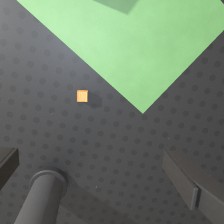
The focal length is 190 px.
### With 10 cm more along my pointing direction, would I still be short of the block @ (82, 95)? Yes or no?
Yes

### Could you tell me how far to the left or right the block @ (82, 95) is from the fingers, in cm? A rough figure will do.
Around 2 cm left.

